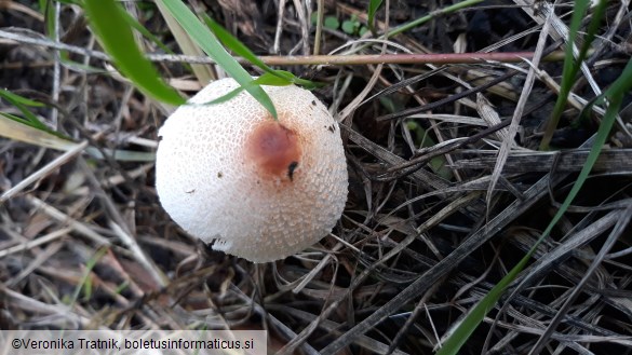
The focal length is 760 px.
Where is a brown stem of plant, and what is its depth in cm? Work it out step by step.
Position in the image: (403, 57)
Opposite edges: (241, 60), (562, 57)
Size in the image = √((562 − 241)² + (60 − 57)²) = 321 px
True size ≈ 8.1 cm
Depth = focal length × true size ÷ size in the image = 760 × 8.1 ÷ 321 = 19.2 cm
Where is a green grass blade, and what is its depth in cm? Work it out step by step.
Position in the image: (577, 186)
Opposite edges: (445, 354), (631, 60)
Size in the image = √((631 − 445)² + (354 − 60)²) = 348 px
True size ≈ 7.9 cm
Depth = focal length × true size ÷ size in the image = 760 × 7.9 ÷ 348 = 17.3 cm
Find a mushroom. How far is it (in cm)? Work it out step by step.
Position in the image: (253, 172)
Opposite edges: (158, 150), (346, 191)
Size in the image = √((346 − 158)² + (191 − 150)²) = 192 px
True size ≈ 4.5 cm
Depth = focal length × true size ÷ size in the image = 760 × 4.5 ÷ 192 = 17.8 cm
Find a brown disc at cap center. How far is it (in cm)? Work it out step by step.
Position in the image: (273, 149)
Opposite edges: (254, 128), (293, 176)
Size in the image = √((293 − 254)² + (176 − 128)²) = 62 px
True size ≈ 1.4 cm
Depth = focal length × true size ÷ size in the image = 760 × 1.4 ÷ 62 = 17.2 cm
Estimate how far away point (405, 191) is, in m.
0.209
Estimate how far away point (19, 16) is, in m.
0.244
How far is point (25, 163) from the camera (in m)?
0.237
